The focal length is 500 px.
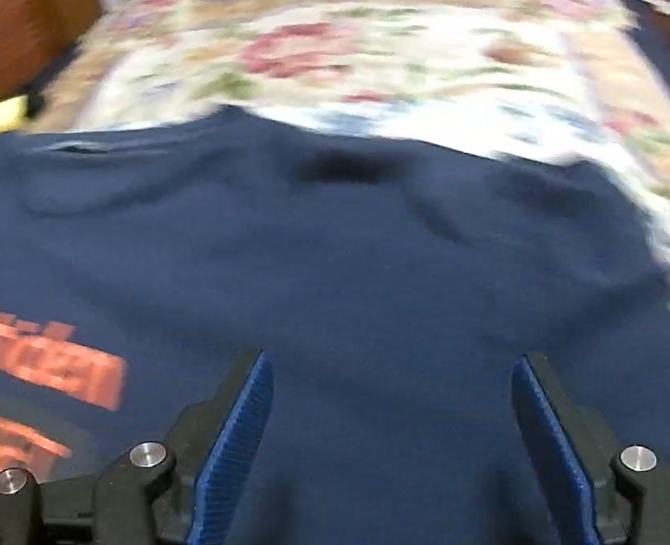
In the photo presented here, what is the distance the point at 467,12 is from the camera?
1002 millimetres

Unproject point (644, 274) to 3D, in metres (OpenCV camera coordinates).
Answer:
(0.123, 0.003, 0.172)

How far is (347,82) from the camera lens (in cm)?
84.1

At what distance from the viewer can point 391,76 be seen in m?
0.839

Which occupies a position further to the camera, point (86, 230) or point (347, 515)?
point (86, 230)

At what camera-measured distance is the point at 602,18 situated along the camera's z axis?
939 millimetres

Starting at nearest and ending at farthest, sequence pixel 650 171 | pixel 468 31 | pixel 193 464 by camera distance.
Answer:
pixel 193 464 < pixel 650 171 < pixel 468 31

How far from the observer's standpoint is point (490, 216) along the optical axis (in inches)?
8.04

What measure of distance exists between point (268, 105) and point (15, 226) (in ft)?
2.023

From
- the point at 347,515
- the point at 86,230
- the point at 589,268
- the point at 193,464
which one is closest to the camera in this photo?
the point at 193,464

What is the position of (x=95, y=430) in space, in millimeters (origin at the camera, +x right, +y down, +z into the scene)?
(-96, 64, 176)

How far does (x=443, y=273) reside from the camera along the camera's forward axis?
0.196 m

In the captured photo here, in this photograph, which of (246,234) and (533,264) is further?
(246,234)

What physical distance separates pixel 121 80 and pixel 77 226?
887 millimetres

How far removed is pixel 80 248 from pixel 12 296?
0.160ft

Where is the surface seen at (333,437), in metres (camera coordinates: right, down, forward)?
(-0.001, 0.056, 0.163)

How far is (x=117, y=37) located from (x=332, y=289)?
126.3 cm

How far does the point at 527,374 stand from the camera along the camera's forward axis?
9.9 centimetres

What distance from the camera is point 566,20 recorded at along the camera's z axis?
3.096ft

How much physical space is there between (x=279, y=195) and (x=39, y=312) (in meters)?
0.138

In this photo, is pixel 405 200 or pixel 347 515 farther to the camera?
pixel 405 200

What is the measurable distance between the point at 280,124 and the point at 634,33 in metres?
1.042

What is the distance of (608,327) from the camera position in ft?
0.545
